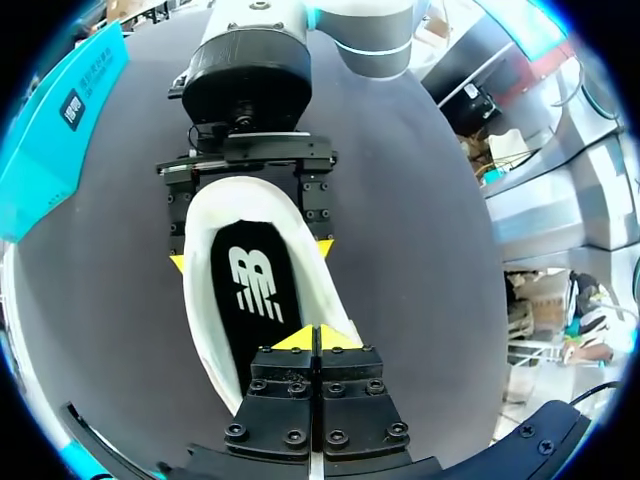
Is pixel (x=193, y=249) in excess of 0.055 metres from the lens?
yes

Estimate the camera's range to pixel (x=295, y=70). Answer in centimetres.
7.0 centimetres

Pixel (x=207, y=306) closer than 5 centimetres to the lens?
no

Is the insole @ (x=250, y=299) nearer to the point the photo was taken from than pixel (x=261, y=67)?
no

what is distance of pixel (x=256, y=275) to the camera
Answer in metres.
0.142 metres

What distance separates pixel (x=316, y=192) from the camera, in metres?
0.151 metres

